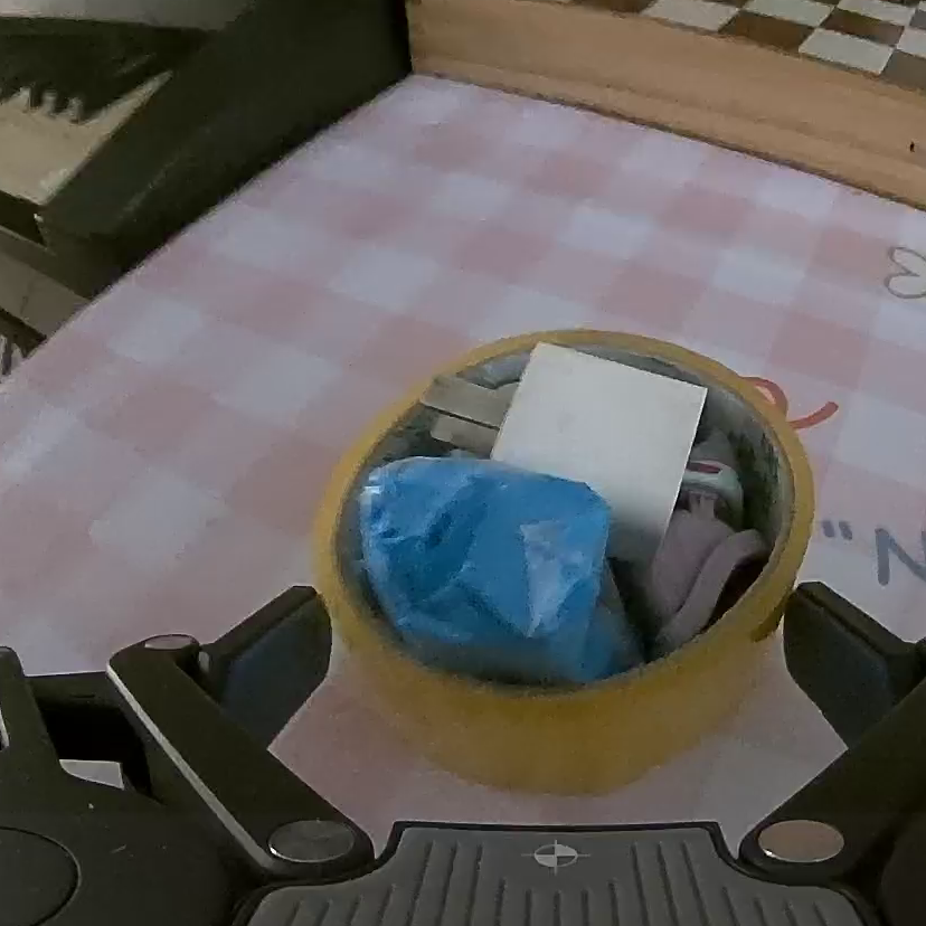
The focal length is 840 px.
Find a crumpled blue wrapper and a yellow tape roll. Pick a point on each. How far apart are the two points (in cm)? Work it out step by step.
Crumpled blue wrapper: pixel (491, 575), depth ≈ 10.7 cm
Yellow tape roll: pixel (558, 726), depth ≈ 10.7 cm
Gap across the image ≈ 2.3 cm
Depth gap = 10.7 - 10.7 = 0.0 cm
Total distance = √(gap across the image² + depth gap²) = √(2.3² + 0.0²) = 2.3 cm
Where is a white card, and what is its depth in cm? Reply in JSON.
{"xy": [603, 452], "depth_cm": 12.1}
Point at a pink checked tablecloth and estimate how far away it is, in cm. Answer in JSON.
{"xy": [357, 318], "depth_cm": 24.0}
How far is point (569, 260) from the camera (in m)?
0.26
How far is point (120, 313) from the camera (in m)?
0.25
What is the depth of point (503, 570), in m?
0.11
